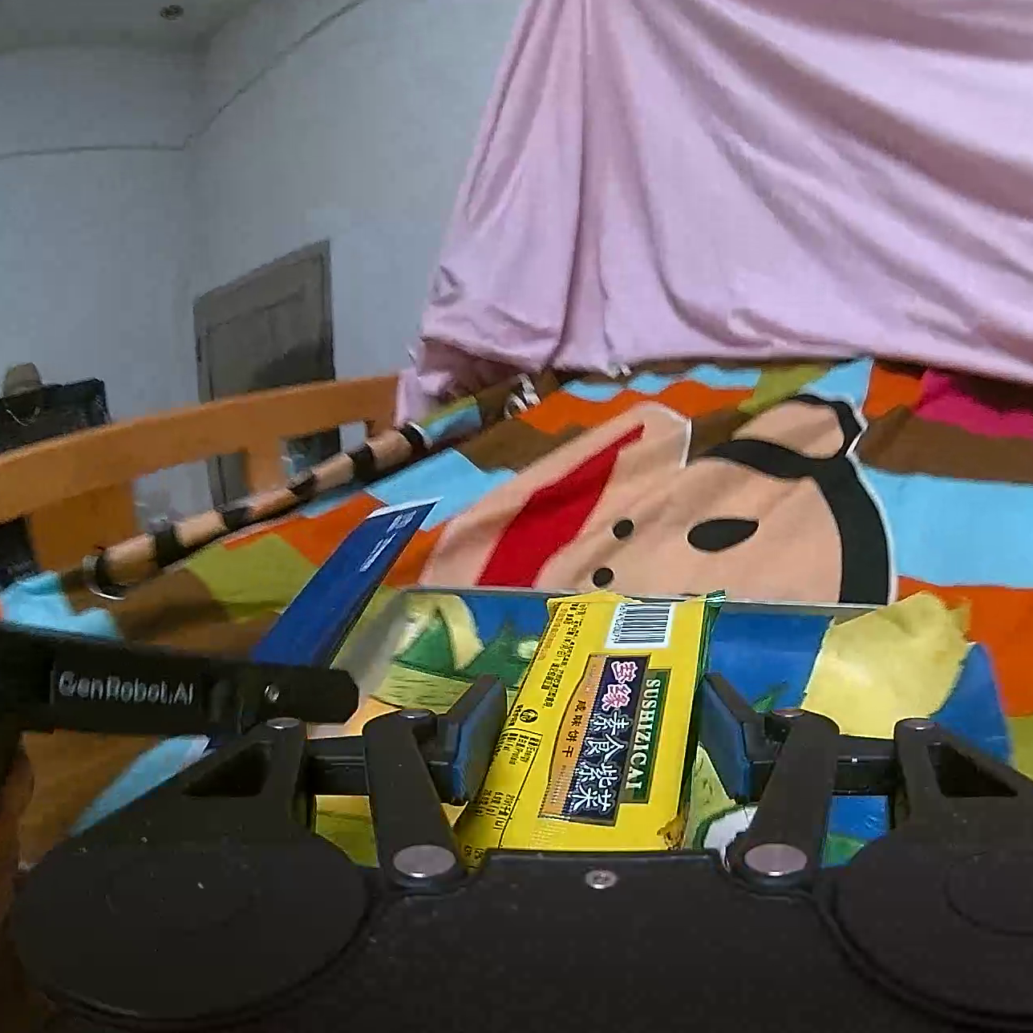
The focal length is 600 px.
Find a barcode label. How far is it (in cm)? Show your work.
Location: (641, 625)
Opposite edges: (611, 625), (670, 625)
Apparent span = 670 - 611 = 59 px
True span: about 1.5 cm
Distance = focal length * true span / apparent span = 600 * 1.5 / 59 = 15.3 cm
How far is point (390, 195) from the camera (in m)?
1.099
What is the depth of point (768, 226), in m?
0.565
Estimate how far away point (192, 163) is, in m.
1.530
